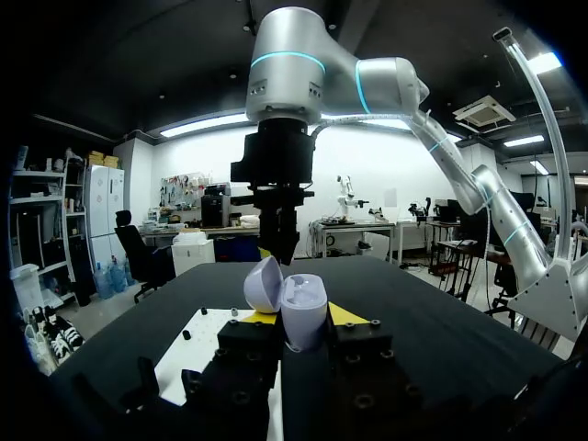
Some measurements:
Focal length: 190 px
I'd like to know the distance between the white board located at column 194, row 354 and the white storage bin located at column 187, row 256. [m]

about 2.089 m

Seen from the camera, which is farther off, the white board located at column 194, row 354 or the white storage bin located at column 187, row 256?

the white storage bin

